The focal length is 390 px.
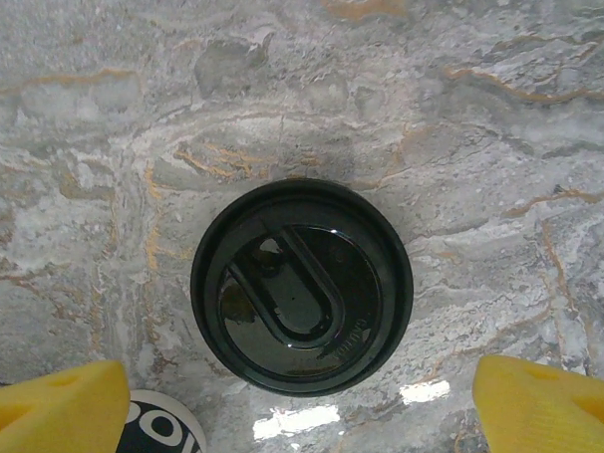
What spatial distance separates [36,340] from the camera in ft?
0.60

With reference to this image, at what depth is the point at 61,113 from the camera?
0.541ft

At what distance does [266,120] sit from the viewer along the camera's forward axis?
16.3cm

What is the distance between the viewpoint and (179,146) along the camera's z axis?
0.17 m

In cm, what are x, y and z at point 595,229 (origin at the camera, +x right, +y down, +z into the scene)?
(12.6, 0.1, 16.6)

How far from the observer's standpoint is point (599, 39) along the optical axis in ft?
0.50

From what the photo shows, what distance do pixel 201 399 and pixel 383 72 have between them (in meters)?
0.17

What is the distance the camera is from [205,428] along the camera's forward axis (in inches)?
7.46

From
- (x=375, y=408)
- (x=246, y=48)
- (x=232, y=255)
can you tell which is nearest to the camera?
(x=232, y=255)

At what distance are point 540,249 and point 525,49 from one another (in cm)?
8.3

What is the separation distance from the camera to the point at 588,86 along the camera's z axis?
15.7cm

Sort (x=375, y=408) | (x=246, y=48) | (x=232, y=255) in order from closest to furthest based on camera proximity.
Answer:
1. (x=232, y=255)
2. (x=246, y=48)
3. (x=375, y=408)

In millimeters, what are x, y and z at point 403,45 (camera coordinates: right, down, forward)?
(41, -73, 156)

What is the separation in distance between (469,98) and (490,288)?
0.08 metres

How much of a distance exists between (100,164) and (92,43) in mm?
50

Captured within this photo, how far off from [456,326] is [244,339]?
96 mm

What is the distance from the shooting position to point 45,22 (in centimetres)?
15.9

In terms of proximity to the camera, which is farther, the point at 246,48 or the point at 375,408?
the point at 375,408

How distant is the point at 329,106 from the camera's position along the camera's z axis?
0.16 meters

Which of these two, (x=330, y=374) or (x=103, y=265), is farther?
(x=103, y=265)

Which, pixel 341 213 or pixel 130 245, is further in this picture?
pixel 130 245

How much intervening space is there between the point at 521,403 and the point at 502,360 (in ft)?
0.04

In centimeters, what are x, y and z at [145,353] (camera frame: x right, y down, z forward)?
(-7.5, 6.1, 18.3)
